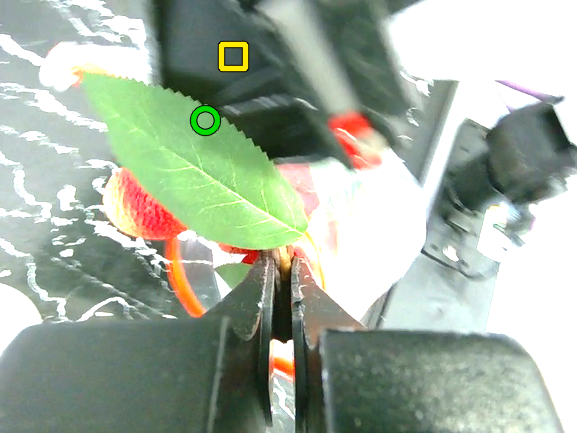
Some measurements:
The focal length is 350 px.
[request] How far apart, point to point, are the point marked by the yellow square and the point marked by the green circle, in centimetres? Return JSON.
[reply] {"value_cm": 2.6}
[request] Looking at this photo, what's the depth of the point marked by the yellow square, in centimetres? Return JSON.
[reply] {"value_cm": 9.4}
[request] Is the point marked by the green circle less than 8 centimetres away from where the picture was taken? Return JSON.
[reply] {"value": false}
